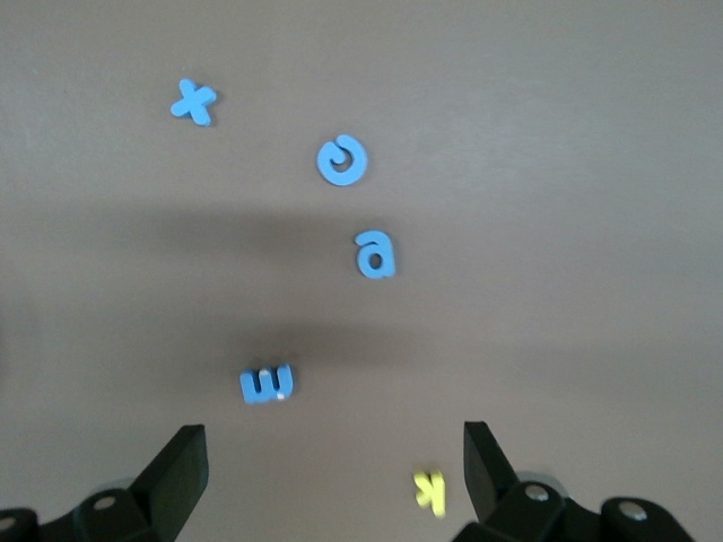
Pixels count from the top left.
The separation between the fingertips and the blue letter seen at [375, 243] measures 0.16 m.
